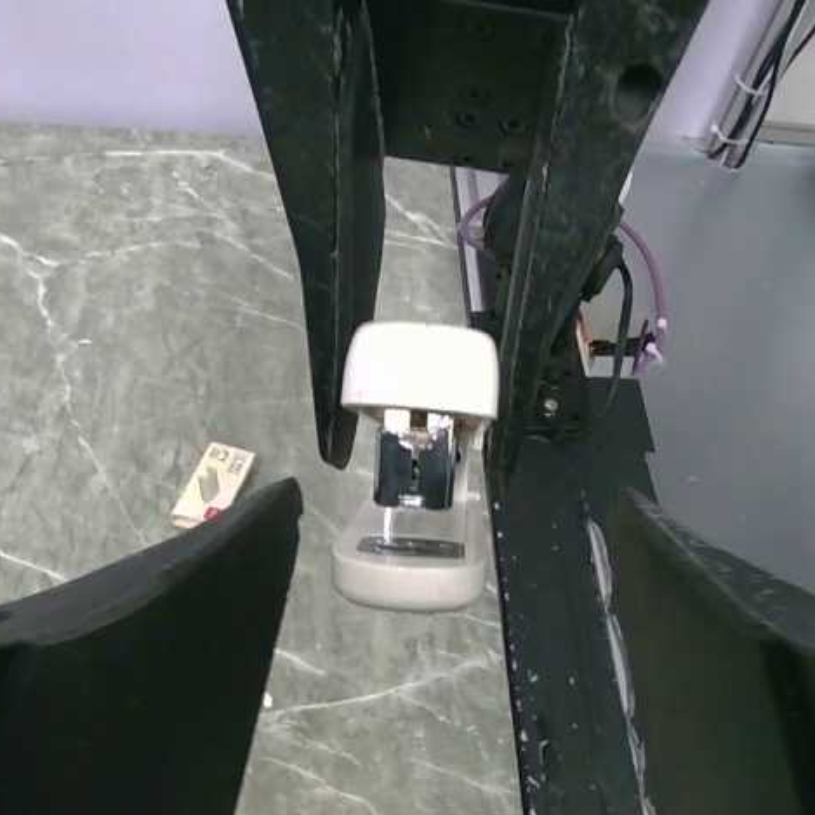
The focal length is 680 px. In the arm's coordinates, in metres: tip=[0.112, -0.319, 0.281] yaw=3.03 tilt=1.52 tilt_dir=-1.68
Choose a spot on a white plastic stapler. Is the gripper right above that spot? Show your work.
White plastic stapler: pixel (416, 471)
Where the gripper would land: (452, 502)
Error right in the picture: about -0.008 m
Error up in the picture: about -0.008 m (as if seen from straight overhead; perspective puts the point's pixel above the landing spot)
Picture right, in the arm's axes = (cos(yaw), sin(yaw)) = (cos(3.03), sin(3.03)) = (-0.994, 0.111)
Picture up, in the arm's axes = (-sin(yaw), cos(yaw)) = (-0.111, -0.994)
Move = error right * picture right + error up * picture up = -0.008 * (-0.994, 0.111) + (-0.008) * (-0.111, -0.994) = (0.009, 0.007) m
New position = tip + move = (0.112, -0.319) + (0.009, 0.007) = (0.121, -0.312) m
Length of the move = sqrt(0.009^2 + 0.007^2) = 0.011 m
Lined up (within 0.02 m)? 0.011 < 0.02, so yes
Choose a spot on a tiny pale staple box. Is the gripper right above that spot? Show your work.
Tiny pale staple box: pixel (212, 485)
Where the gripper would land: (452, 502)
Error right in the picture: about -0.134 m
Error up in the picture: about 0.140 m
Picture right, in the arm's axes = (cos(yaw), sin(yaw)) = (cos(3.03), sin(3.03)) = (-0.994, 0.111)
Picture up, in the arm's axes = (-sin(yaw), cos(yaw)) = (-0.111, -0.994)
Move = error right * picture right + error up * picture up = -0.134 * (-0.994, 0.111) + 0.140 * (-0.111, -0.994) = (0.118, -0.154) m
New position = tip + move = (0.112, -0.319) + (0.118, -0.154) = (0.230, -0.473) m
Length of the move = sqrt(0.118^2 + (-0.154)^2) = 0.194 m
Lined up (within 0.02 m)? 0.194 >= 0.02, so no
